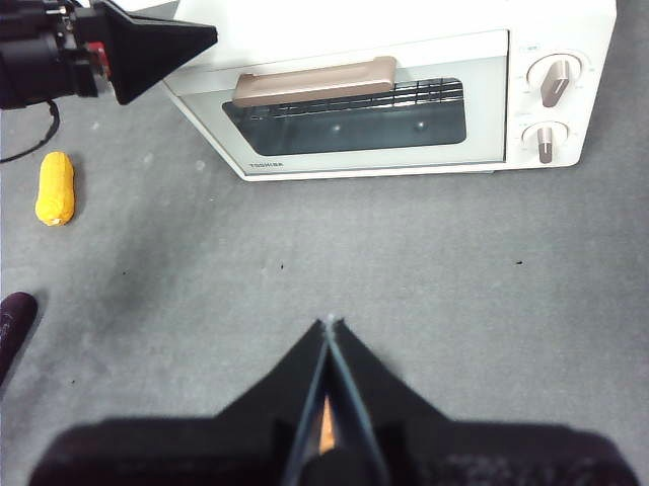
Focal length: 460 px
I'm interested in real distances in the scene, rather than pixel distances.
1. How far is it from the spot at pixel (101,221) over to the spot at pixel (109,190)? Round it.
5 centimetres
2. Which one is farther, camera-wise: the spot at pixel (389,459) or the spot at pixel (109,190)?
the spot at pixel (109,190)
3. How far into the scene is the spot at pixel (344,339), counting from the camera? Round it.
11 centimetres
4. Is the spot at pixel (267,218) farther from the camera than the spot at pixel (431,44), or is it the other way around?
the spot at pixel (267,218)
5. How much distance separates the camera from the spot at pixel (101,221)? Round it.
63 centimetres
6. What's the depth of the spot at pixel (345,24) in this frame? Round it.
36 centimetres
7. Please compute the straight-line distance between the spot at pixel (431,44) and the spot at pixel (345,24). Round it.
7 centimetres
